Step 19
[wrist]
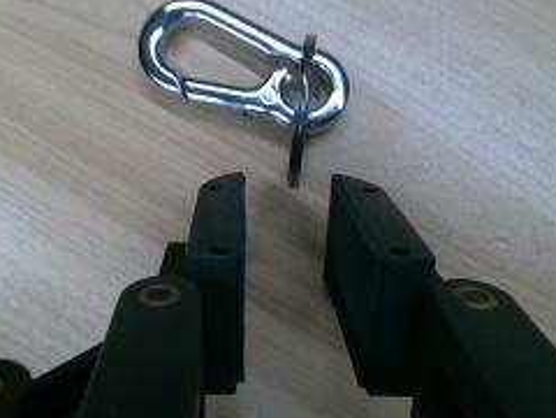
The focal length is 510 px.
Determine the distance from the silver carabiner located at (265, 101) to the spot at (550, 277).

7.4 cm

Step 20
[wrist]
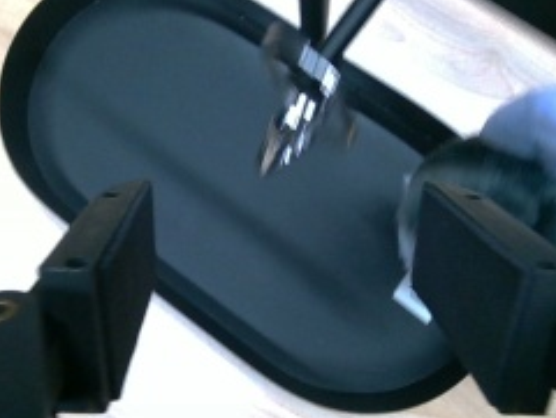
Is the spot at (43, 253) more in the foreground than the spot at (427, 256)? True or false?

False

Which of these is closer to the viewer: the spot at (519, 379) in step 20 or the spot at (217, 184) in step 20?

The spot at (519, 379) in step 20

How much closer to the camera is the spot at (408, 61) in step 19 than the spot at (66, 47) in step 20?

17.8 cm

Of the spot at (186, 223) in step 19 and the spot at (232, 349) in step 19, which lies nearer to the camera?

The spot at (232, 349) in step 19

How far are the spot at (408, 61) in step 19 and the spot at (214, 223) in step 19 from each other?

6.6 cm

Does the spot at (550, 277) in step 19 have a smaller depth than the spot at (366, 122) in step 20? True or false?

True

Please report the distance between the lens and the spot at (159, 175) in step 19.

11.4 cm

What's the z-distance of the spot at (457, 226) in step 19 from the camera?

11.5 cm

